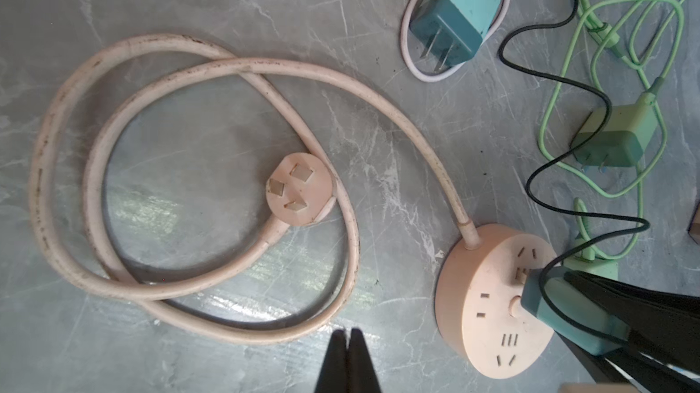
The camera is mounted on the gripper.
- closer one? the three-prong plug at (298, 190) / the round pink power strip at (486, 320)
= three-prong plug
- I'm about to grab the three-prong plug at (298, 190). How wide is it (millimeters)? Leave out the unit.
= 35
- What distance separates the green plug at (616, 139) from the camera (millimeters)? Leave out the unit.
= 233
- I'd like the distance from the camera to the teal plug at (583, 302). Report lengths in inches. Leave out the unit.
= 6.5
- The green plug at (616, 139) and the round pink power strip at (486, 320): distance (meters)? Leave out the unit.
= 0.167
